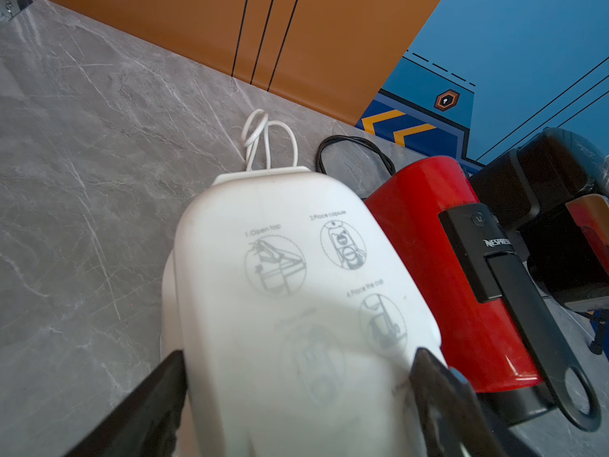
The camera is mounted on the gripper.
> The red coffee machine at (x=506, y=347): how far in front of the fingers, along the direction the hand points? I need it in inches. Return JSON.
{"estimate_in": 2.6}
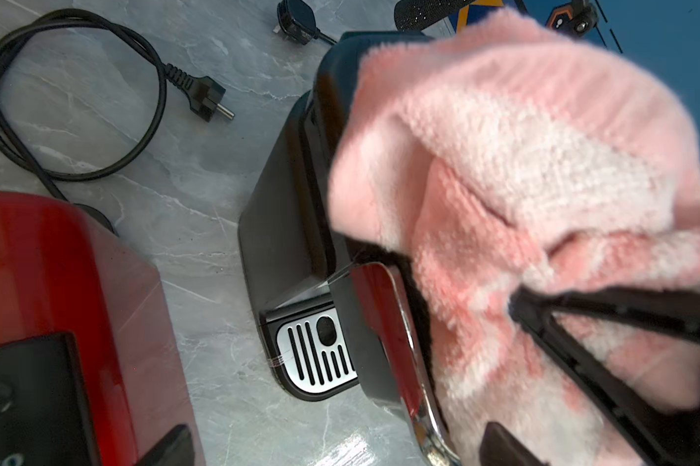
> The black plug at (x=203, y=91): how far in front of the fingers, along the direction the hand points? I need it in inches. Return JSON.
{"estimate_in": 12.0}
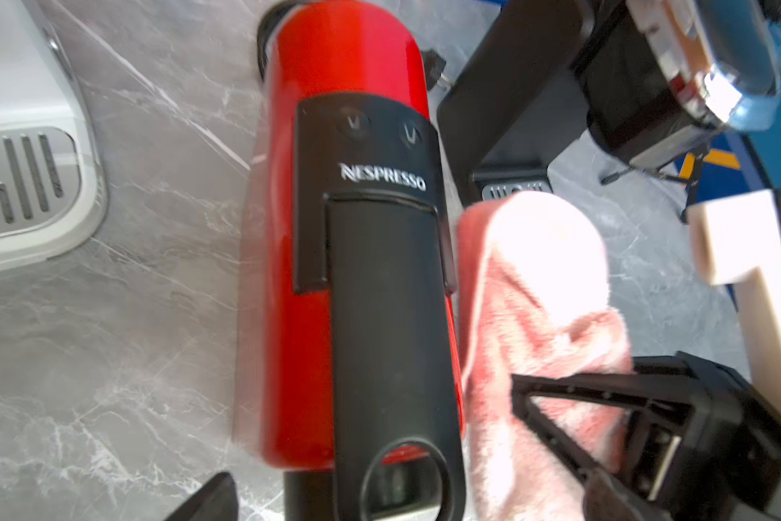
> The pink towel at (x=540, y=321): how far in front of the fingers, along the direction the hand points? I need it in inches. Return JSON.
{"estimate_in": 3.0}
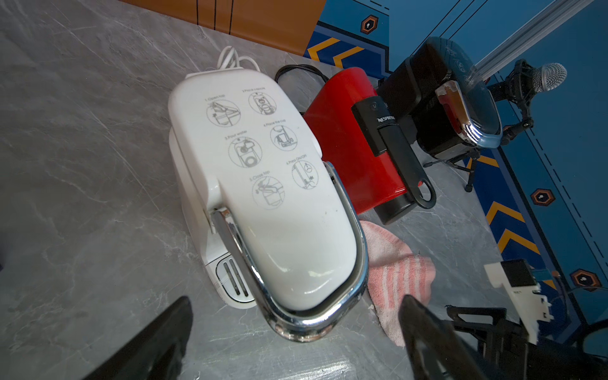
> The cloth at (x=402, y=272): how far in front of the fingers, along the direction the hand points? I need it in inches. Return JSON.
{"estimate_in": 8.8}
